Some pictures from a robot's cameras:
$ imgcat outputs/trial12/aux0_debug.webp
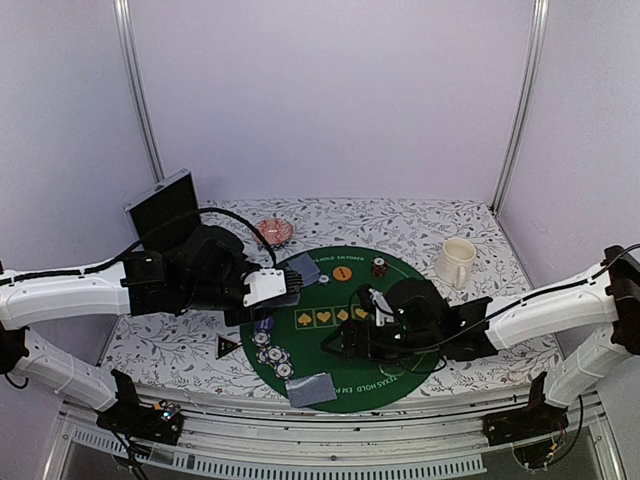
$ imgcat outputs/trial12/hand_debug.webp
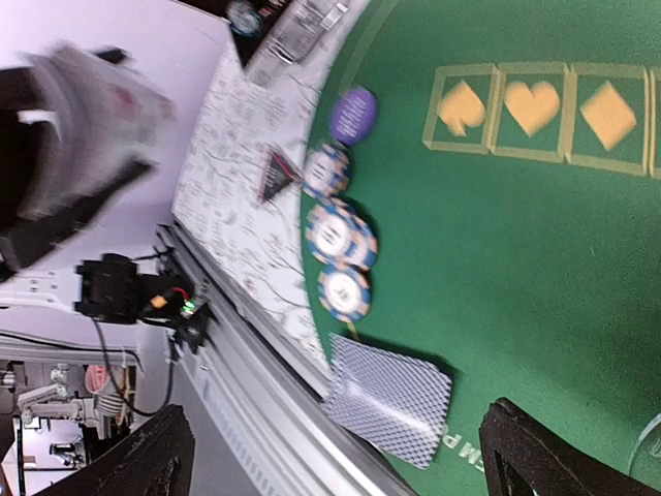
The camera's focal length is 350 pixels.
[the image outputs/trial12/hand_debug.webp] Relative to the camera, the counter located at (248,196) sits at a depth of 0.37 m.
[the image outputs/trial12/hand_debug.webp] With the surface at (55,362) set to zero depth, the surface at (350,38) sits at -0.25 m.
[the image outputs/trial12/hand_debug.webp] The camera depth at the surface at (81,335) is 0.58 m.
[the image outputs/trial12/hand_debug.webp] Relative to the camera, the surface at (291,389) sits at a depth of 0.28 m.
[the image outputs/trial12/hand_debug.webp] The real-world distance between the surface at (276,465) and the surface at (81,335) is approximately 0.56 m.
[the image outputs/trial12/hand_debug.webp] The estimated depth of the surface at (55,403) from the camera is 0.89 m.
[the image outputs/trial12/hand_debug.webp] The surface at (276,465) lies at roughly 0.28 m from the camera.
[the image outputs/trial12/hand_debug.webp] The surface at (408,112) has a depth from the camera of 0.23 m.
